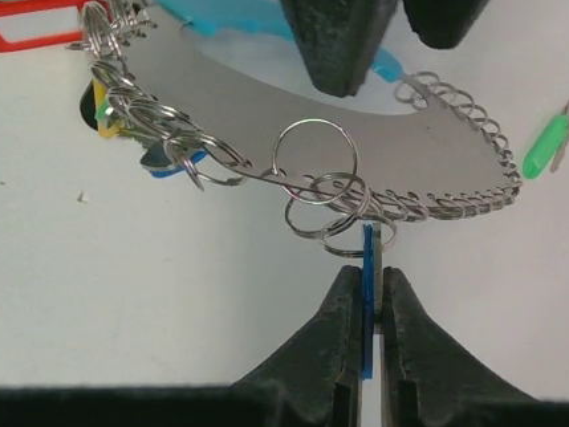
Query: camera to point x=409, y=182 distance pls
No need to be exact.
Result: 18 cm.
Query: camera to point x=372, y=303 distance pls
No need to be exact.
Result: 12 cm.
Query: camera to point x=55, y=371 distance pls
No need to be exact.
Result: 26 cm.
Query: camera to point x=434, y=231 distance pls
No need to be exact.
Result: 34 cm.
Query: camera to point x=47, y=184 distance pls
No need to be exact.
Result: 24 cm.
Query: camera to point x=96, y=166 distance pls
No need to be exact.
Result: 24 cm.
